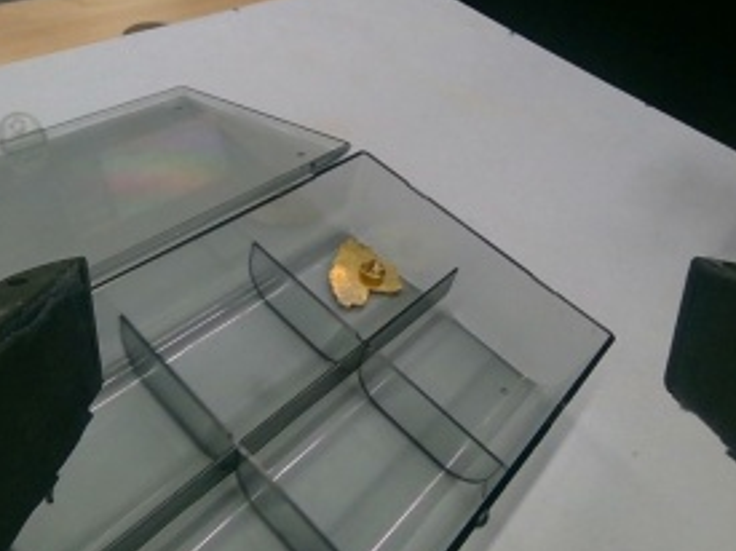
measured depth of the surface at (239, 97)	13.1 inches
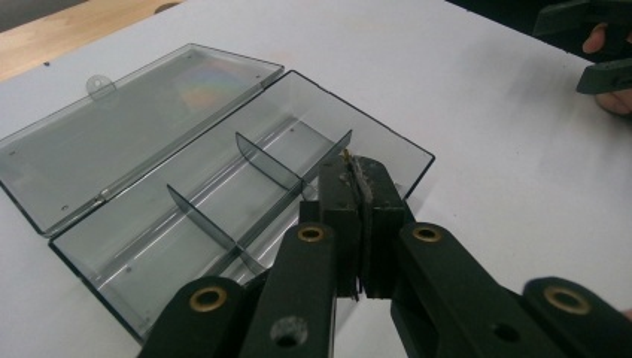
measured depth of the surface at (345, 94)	11.9 inches
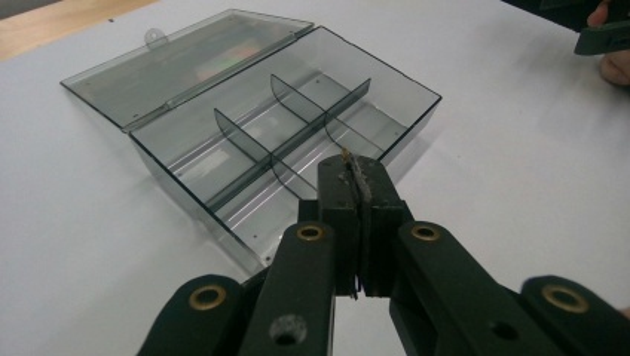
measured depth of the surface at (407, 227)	3.0 inches
